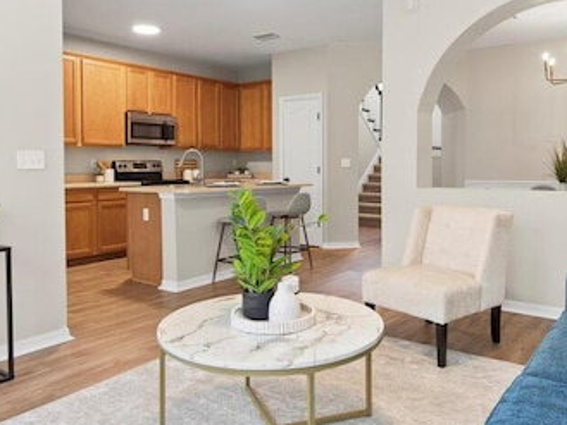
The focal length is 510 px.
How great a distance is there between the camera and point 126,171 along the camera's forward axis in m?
6.70

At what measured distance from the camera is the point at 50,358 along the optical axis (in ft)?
10.2

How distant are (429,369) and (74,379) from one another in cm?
191

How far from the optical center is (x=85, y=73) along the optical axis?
19.9 feet

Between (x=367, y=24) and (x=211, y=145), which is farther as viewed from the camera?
(x=211, y=145)

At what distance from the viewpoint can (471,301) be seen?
2.98 meters

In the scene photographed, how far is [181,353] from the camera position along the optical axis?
71.6 inches

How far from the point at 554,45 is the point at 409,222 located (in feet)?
12.7

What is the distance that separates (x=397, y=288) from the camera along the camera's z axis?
3066 mm

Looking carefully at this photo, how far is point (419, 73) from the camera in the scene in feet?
13.5

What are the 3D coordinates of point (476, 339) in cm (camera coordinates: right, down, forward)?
(126, 82, 331)

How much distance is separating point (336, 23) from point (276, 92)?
5.87 feet

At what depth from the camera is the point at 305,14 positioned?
210 inches

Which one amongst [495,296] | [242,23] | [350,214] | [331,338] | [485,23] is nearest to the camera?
[331,338]

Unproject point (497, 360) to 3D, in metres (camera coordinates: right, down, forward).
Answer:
(1.24, 0.85, 2.96)

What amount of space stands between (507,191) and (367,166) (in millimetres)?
6218

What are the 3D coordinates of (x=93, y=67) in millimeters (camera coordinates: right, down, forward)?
(-2261, -1750, 6160)

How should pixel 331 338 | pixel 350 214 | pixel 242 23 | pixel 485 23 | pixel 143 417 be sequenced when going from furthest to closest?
1. pixel 350 214
2. pixel 242 23
3. pixel 485 23
4. pixel 143 417
5. pixel 331 338

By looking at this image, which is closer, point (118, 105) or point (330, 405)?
point (330, 405)

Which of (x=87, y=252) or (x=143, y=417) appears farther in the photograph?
(x=87, y=252)

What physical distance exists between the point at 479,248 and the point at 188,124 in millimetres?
5137

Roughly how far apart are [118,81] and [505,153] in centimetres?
522

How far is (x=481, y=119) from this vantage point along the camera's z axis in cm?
704
